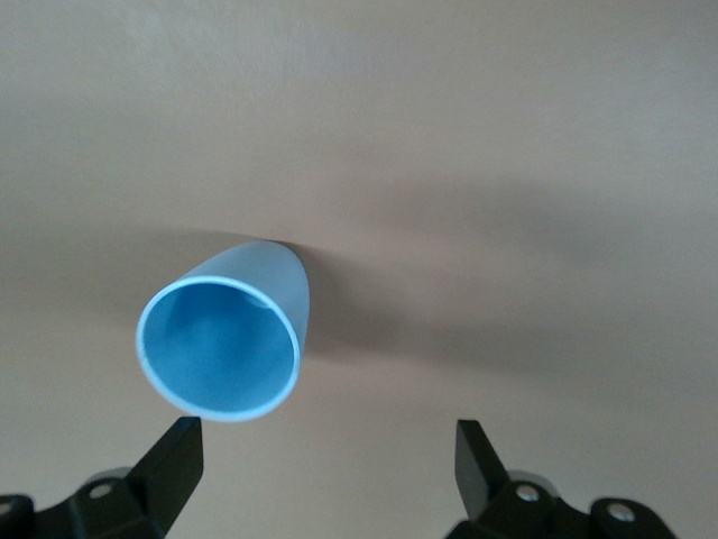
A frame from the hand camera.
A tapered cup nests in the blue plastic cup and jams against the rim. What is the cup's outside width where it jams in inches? 2.9
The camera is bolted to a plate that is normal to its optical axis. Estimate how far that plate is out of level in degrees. 19
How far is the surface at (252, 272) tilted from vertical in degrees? 6
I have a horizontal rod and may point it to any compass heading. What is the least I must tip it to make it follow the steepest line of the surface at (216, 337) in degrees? 83
